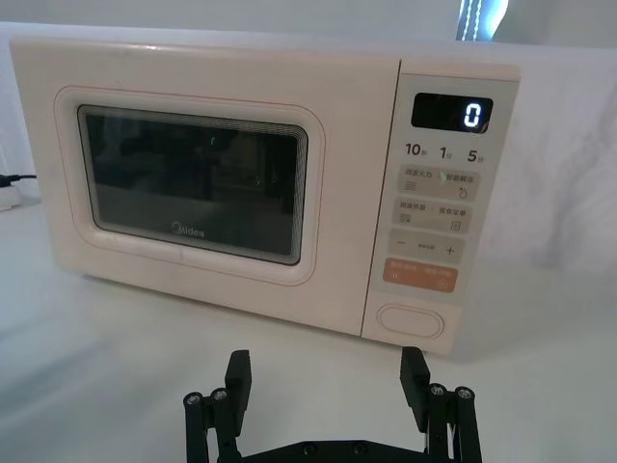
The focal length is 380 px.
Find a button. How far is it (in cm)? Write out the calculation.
Location: (427, 246)
Edges: (388, 239), (462, 252)
Size in the image = √((462 - 388)² + (252 - 239)²) = 75 px
True size ≈ 5.9 cm
Distance from the camera = focal length × true size / size in the image = 380 × 5.9 / 75 = 29.9 cm
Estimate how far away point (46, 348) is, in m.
0.33
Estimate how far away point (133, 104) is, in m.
0.33
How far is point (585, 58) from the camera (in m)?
0.52
